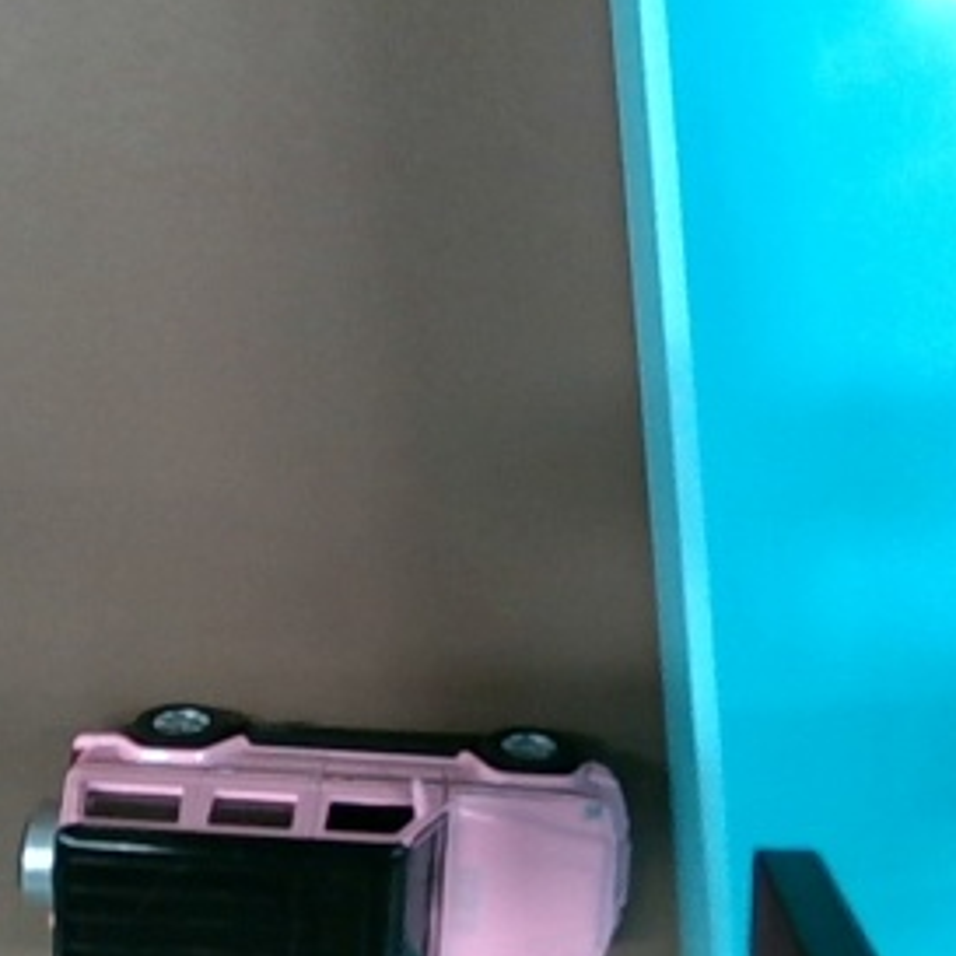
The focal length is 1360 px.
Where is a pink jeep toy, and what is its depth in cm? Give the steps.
Position in the image: (229, 866)
Edges: (26, 854), (624, 883)
Apparent size = √((624 - 26)² + (883 - 854)²) = 599 px
True size ≈ 13.0 cm
Depth = focal length · true size / apparent size = 1360 · 13.0 / 599 = 29.5 cm
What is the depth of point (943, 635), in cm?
31.8
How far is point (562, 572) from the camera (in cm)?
31.6
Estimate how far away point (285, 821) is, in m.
0.285
